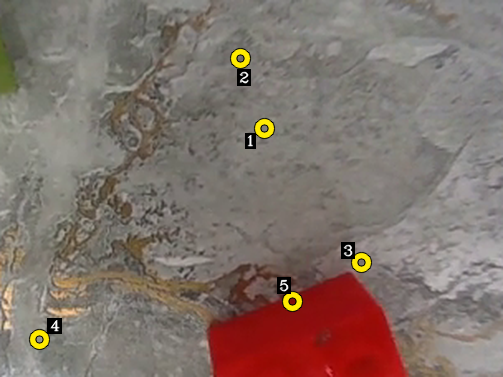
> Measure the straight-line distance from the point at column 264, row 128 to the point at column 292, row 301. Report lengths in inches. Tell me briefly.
~1.3 inches
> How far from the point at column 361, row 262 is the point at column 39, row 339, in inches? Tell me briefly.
Approximately 2.6 inches.
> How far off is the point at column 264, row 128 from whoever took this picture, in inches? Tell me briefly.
4.8 inches.
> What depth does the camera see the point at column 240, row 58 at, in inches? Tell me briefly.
4.7 inches, roughly.
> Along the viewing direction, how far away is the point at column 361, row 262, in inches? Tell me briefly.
I'd estimate 5.1 inches.
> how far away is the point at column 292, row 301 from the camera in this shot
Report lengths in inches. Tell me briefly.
Maybe 5.0 inches.
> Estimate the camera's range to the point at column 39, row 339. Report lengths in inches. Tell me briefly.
Maybe 4.9 inches.
